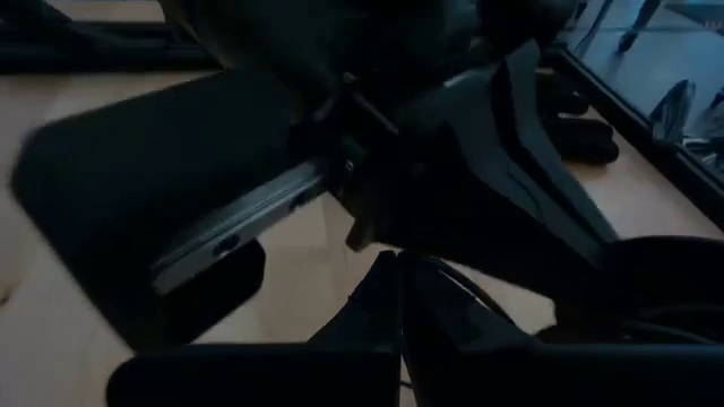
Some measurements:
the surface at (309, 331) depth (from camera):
0.20 m.
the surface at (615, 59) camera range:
2.30 m.
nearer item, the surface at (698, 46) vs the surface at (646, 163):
The surface at (646, 163).
